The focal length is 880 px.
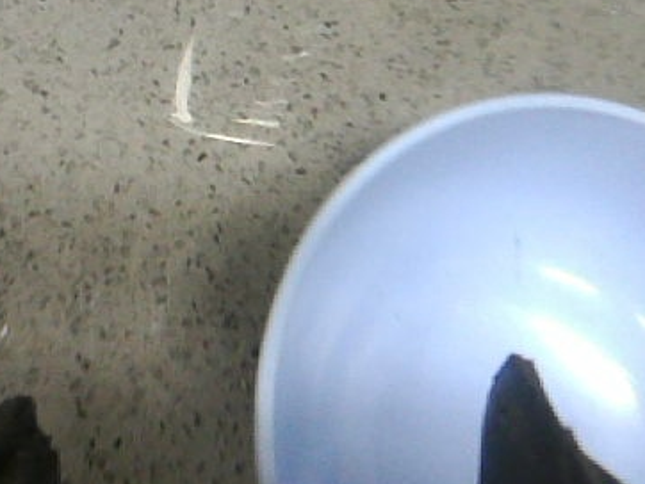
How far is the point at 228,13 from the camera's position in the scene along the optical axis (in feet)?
0.740

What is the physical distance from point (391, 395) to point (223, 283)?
1.84 inches

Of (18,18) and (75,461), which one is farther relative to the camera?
(18,18)

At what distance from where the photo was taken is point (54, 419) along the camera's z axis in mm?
186

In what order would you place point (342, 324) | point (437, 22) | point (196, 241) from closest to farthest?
point (342, 324), point (196, 241), point (437, 22)

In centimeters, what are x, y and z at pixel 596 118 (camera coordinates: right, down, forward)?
(5.5, -2.5, 18.1)

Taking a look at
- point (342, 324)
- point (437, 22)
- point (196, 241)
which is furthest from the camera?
point (437, 22)

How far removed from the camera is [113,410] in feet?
0.624

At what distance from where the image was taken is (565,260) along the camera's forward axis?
206 millimetres

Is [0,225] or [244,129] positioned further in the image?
[244,129]

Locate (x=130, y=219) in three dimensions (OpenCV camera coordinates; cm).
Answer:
(-4.5, -0.5, 20.3)

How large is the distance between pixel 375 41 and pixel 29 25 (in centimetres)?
8.7

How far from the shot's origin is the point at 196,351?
0.199 meters

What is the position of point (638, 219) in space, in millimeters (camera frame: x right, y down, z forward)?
(70, -5, 198)

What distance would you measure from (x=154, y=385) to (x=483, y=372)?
0.077 m

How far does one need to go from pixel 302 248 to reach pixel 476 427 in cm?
7.6

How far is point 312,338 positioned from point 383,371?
0.106 ft

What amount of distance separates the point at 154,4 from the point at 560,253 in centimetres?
11.6

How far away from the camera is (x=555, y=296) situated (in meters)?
0.209

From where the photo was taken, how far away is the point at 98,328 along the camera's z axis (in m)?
0.194

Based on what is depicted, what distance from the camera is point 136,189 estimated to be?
0.206 meters

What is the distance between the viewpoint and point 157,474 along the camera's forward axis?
0.622 feet

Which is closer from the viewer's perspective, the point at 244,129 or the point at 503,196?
the point at 503,196
